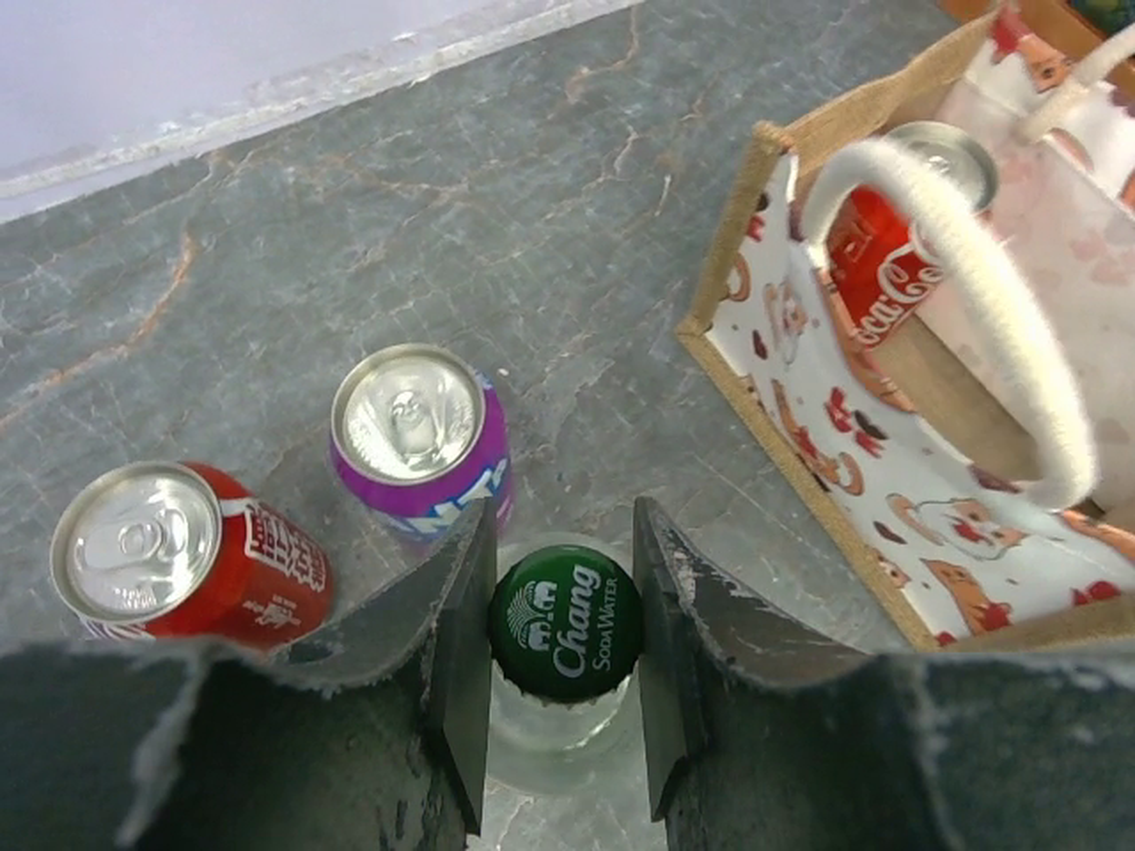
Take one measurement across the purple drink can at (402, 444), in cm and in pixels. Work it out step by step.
Real span ≈ 6.2 cm
Opposite edges: (333, 455), (506, 430)
Span in pixels = √((506 - 333)² + (455 - 430)²) = 175 px
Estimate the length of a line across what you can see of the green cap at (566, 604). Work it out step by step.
Real span ≈ 2.5 cm
Opposite edges: (566, 546), (566, 702)
Span in pixels = 702 - 546 = 156 px
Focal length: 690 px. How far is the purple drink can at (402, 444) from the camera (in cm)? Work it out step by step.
Distance from the camera = focal length × real span / span in pixels = 690 × 6.2 / 175 = 24.4 cm
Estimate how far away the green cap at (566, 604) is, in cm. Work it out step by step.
Distance from the camera = focal length × real span / span in pixels = 690 × 2.5 / 156 = 11.1 cm
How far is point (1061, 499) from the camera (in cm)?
17.9
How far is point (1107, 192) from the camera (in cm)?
27.7
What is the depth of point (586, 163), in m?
0.435
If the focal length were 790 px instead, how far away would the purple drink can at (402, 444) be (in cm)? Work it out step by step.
Distance from the camera = focal length × real span / span in pixels = 790 × 6.2 / 175 = 28.0 cm
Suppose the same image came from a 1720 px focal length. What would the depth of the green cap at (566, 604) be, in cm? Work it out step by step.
Distance from the camera = focal length × real span / span in pixels = 1720 × 2.5 / 156 = 27.6 cm
